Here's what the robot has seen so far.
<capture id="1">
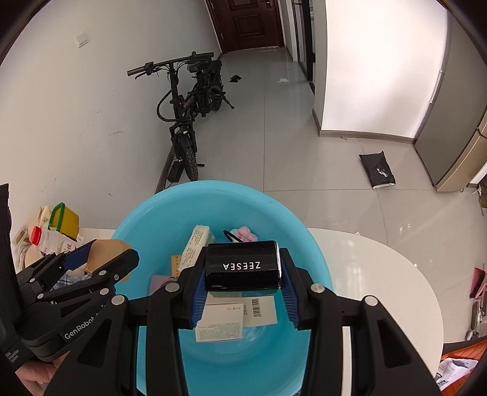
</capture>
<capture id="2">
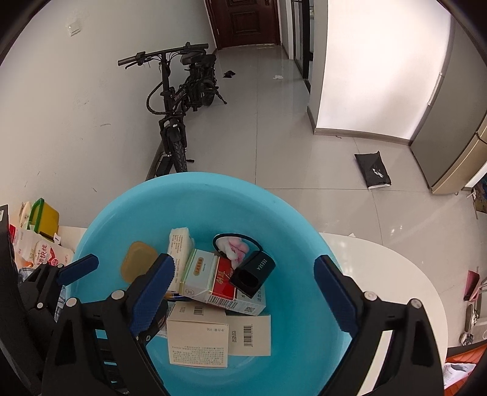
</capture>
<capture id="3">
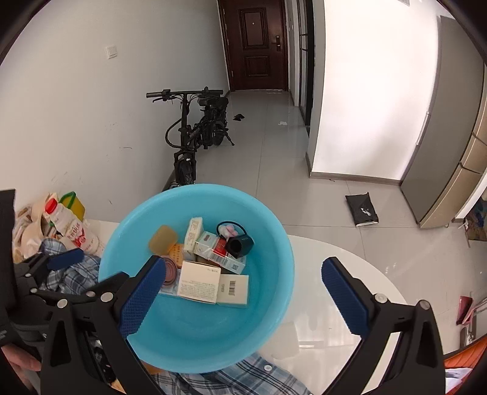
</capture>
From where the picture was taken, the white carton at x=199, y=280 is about twenty-five centimetres away.
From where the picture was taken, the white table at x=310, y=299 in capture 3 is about twenty-nine centimetres away.
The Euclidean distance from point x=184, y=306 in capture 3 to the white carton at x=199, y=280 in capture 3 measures ten centimetres.
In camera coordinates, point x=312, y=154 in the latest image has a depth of one hundred forty-three centimetres.
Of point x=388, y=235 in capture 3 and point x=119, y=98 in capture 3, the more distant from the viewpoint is point x=388, y=235 in capture 3.
